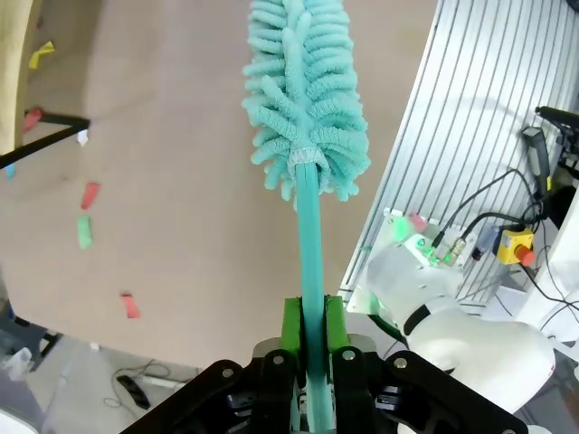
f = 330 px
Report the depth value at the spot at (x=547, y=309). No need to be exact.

62 centimetres

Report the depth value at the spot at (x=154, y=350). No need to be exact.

52 centimetres

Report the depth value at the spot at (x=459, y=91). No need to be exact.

52 centimetres

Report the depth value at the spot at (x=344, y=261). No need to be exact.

48 centimetres

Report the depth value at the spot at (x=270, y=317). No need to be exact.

51 centimetres

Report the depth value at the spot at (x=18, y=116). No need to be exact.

20 centimetres

